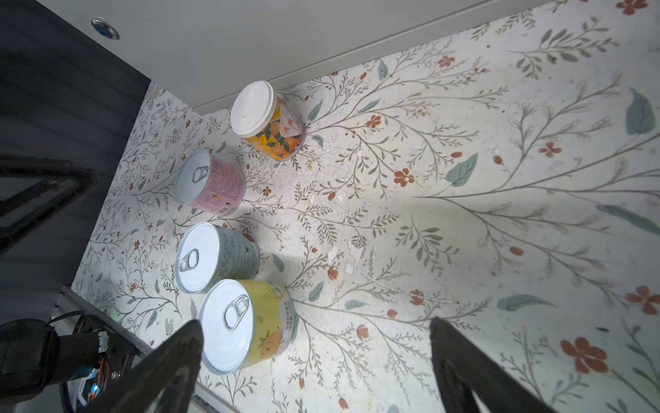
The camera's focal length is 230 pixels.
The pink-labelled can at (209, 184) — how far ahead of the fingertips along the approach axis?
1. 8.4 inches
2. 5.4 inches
1.
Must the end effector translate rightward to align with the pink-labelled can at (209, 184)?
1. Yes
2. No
2.
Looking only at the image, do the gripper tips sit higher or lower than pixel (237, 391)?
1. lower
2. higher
2.
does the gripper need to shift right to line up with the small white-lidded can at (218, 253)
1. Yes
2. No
2.
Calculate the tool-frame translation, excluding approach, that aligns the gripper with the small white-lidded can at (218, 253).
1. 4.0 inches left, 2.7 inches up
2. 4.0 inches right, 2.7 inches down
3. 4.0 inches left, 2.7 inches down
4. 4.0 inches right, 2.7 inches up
3.
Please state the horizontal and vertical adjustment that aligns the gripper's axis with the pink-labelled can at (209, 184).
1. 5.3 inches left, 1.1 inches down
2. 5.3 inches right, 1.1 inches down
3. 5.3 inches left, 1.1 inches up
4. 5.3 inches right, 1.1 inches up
1.
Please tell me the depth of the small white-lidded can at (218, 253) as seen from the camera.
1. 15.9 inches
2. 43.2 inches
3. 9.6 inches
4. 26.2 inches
3.
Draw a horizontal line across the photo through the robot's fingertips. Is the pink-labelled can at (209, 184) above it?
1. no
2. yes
2.
